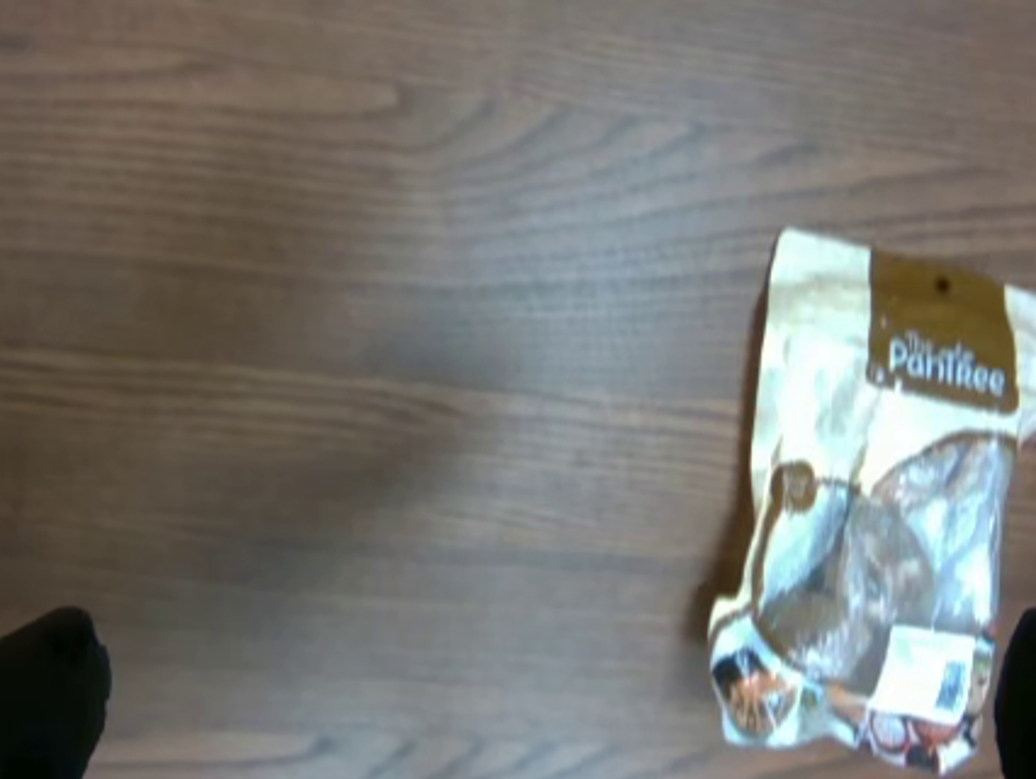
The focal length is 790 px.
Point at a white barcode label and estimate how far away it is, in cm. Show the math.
Pixel: (922, 685)
Edge pixels: (915, 715), (933, 632)
Apparent size = √((933 − 915)² + (715 − 632)²) = 85 px
True size ≈ 3.8 cm
Distance = focal length × true size / apparent size = 790 × 3.8 / 85 = 35.3 cm
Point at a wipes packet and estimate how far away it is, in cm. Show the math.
Pixel: (918, 368)
Edge pixels: (853, 746), (937, 264)
Apparent size = √((937 − 853)² + (746 − 264)²) = 489 px
True size ≈ 22.0 cm
Distance = focal length × true size / apparent size = 790 × 22.0 / 489 = 35.5 cm
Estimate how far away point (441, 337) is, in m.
0.34
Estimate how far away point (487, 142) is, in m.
0.33
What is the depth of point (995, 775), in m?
0.39
